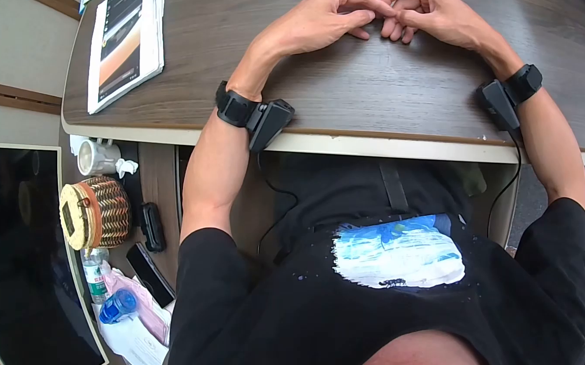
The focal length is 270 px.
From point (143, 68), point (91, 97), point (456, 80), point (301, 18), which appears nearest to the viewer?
point (301, 18)

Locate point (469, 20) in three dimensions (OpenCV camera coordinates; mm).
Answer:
(200, -183, 213)

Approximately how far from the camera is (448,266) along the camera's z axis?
25.2 cm

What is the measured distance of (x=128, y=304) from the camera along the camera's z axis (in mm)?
558

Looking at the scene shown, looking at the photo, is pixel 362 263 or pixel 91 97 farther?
pixel 91 97

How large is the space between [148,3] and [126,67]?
0.454 ft

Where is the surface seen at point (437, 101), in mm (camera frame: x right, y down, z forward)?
(186, -102, 295)

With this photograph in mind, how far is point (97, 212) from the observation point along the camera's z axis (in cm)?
45.5

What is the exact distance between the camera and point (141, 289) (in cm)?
58.4

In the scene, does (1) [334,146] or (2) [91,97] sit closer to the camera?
(1) [334,146]

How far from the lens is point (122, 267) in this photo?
0.592m

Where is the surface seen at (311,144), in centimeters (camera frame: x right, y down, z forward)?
(2.5, -5.1, 34.9)

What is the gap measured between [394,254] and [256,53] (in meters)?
0.276

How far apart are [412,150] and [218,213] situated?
26.8 centimetres

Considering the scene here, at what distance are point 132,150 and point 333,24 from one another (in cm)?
53.7

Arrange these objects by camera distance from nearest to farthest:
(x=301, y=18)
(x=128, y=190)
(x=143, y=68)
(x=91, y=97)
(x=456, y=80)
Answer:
(x=301, y=18) → (x=456, y=80) → (x=143, y=68) → (x=91, y=97) → (x=128, y=190)

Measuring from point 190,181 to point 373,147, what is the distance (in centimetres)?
24.7

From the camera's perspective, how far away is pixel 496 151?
0.287 metres

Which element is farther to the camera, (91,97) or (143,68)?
(91,97)

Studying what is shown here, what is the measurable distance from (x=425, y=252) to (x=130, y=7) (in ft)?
2.255

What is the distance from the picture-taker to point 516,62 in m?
0.209

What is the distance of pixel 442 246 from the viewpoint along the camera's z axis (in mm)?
275

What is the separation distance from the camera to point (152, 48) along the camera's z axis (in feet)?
1.243
